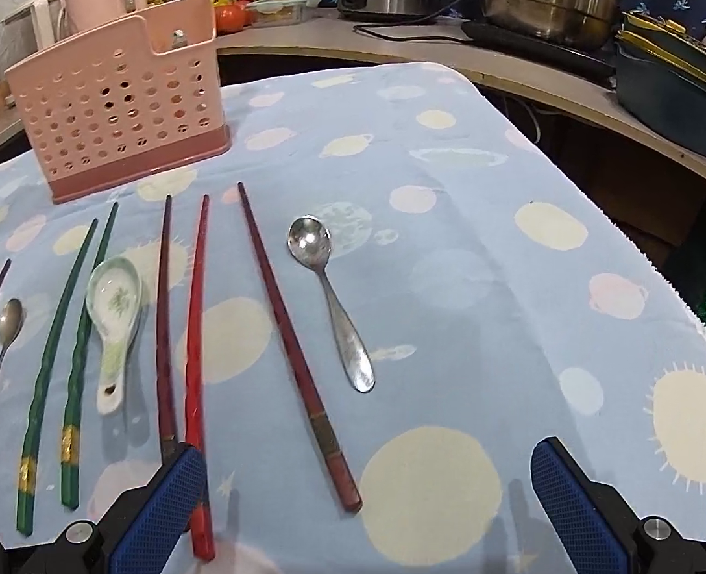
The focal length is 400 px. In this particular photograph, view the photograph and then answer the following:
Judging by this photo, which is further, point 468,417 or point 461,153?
point 461,153

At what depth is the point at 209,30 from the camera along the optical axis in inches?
11.12

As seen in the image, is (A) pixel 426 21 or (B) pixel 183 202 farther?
(A) pixel 426 21

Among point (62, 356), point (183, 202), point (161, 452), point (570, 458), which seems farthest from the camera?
point (183, 202)

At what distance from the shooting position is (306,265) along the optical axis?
218 millimetres

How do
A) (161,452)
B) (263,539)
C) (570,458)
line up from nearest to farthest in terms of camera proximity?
(570,458)
(263,539)
(161,452)

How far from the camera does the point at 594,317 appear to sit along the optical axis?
0.18 m

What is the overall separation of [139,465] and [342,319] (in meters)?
0.12

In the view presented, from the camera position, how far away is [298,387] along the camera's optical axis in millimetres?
166

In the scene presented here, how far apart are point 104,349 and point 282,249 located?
114 mm

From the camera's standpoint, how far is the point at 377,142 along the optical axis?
1.012 ft

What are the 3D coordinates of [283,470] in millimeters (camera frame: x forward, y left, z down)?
(141, 27, 69)

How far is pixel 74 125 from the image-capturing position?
261mm

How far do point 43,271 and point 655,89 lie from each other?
665 mm

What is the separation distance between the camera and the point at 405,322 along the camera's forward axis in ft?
0.61

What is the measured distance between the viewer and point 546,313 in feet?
0.60

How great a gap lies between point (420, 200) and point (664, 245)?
0.59 m

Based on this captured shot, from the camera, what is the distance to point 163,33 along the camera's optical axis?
28.0 centimetres

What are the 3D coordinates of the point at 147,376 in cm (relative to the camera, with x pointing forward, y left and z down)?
(17.5, 10.1, 4.1)

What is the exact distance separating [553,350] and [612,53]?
739mm

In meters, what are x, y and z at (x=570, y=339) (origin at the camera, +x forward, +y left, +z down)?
(0.169, -0.103, 0.023)

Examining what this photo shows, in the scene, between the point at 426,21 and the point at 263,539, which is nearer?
the point at 263,539

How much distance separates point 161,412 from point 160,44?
317 mm
